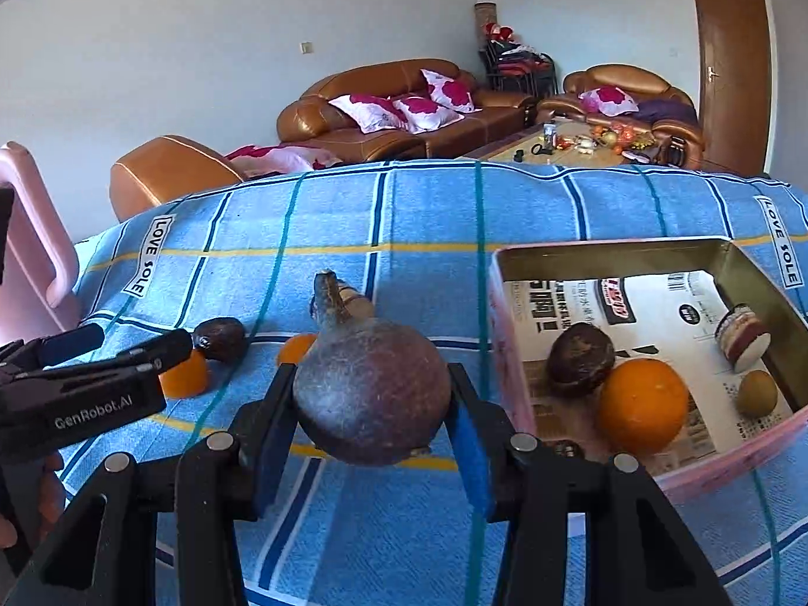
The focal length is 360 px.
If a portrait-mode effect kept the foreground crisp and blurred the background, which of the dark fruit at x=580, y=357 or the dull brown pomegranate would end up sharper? the dull brown pomegranate
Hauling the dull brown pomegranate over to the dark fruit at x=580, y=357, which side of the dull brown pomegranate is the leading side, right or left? right
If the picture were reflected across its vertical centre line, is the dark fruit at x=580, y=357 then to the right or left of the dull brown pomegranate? left
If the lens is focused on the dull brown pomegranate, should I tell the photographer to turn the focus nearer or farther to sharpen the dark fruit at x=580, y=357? farther
